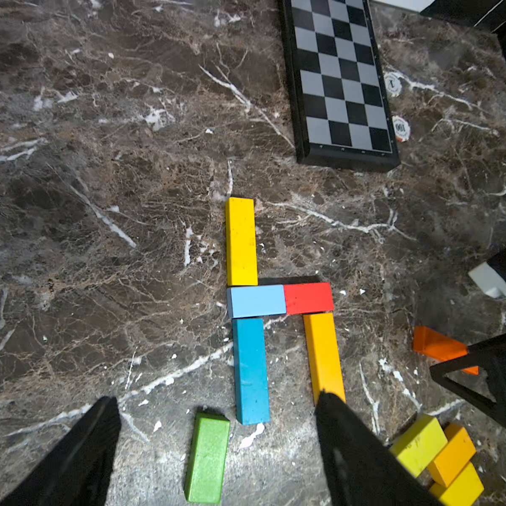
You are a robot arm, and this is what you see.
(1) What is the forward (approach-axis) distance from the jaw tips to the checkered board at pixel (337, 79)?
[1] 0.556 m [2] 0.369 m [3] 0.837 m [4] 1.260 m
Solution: 2
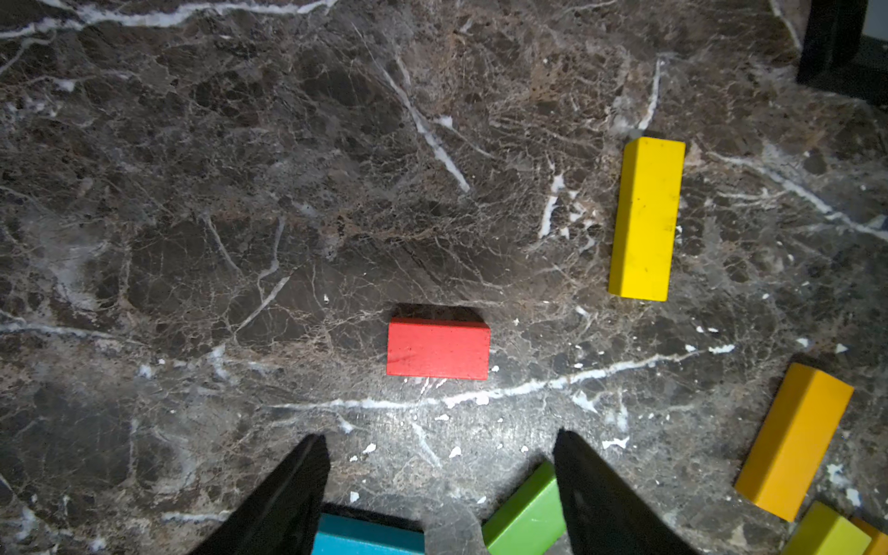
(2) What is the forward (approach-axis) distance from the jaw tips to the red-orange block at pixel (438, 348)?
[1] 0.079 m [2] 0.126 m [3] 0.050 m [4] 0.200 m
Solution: 1
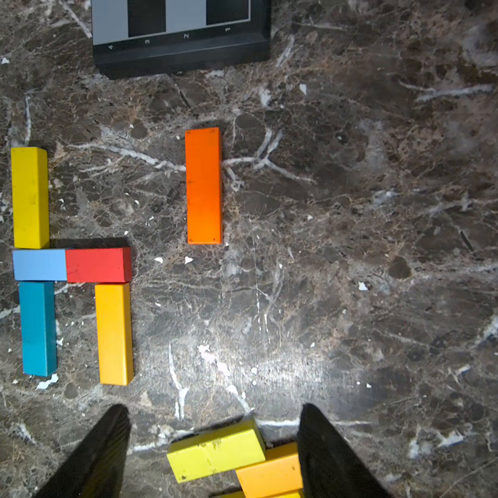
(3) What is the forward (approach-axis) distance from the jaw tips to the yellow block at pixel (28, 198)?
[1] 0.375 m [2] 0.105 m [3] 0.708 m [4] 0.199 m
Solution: 4
